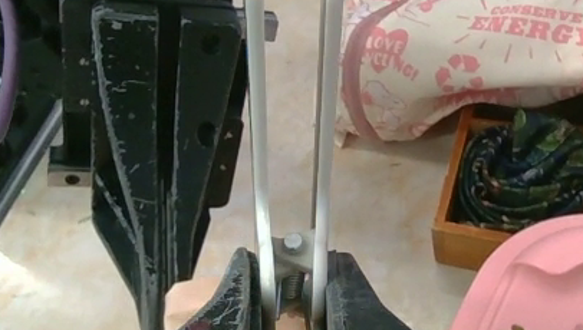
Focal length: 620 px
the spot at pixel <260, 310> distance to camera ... 11.4 cm
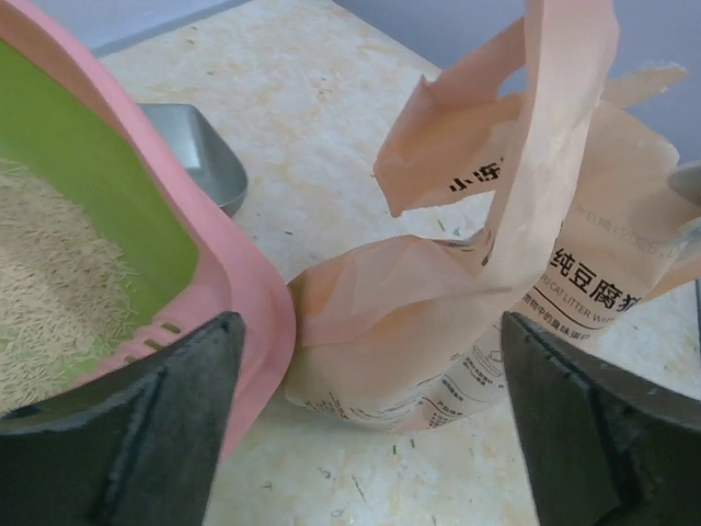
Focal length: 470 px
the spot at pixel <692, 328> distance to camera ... 53.4 cm
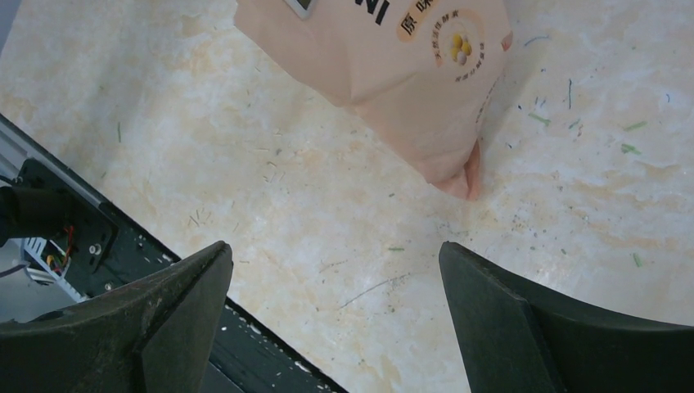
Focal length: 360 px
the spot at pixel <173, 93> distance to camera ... 42.6 cm
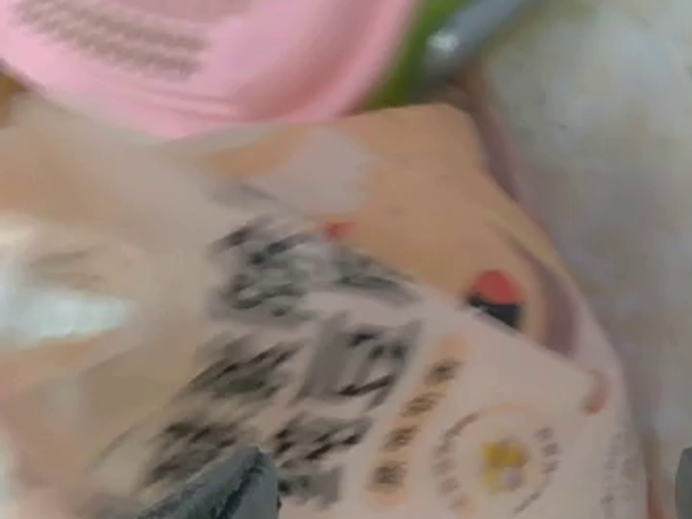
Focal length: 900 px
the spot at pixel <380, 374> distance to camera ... 23.5 cm
